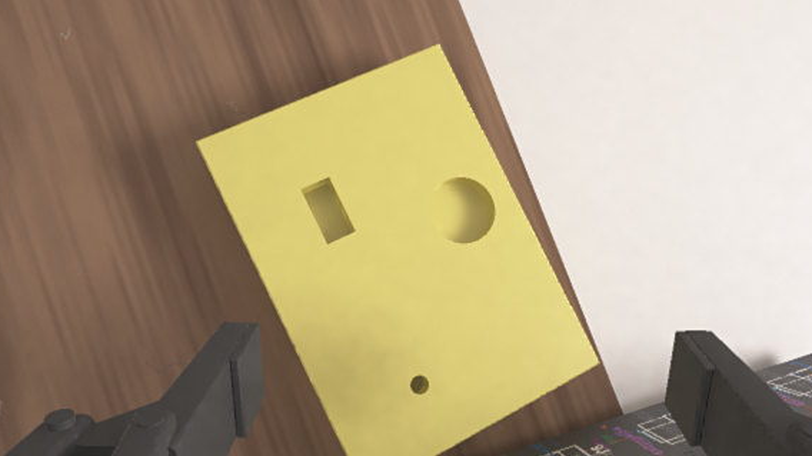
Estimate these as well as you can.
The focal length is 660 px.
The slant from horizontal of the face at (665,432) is 79°.
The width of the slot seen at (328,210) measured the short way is 1.0 cm.
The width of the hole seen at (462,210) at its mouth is 2.1 cm.
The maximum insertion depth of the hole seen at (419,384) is 0.9 cm.
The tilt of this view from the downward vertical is 14°.
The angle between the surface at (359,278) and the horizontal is 0°.
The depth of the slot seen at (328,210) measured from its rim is 0.8 cm.
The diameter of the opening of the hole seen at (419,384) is 0.6 cm.
